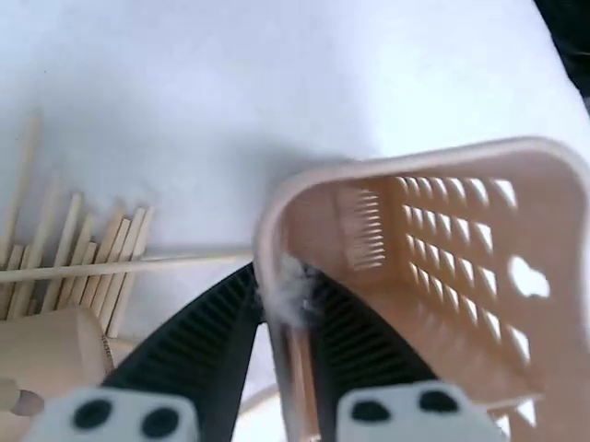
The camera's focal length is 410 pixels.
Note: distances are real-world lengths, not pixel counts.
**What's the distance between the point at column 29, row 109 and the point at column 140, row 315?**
roughly 120 mm

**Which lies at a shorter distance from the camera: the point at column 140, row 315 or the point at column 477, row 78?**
the point at column 140, row 315

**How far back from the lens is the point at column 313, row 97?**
roughly 248 mm

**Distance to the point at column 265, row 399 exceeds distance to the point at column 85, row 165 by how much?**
roughly 35 mm

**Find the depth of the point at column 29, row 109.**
roughly 209 mm

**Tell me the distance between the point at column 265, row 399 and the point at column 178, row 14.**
roughly 226 mm

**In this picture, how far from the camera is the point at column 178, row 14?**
roughly 225 mm

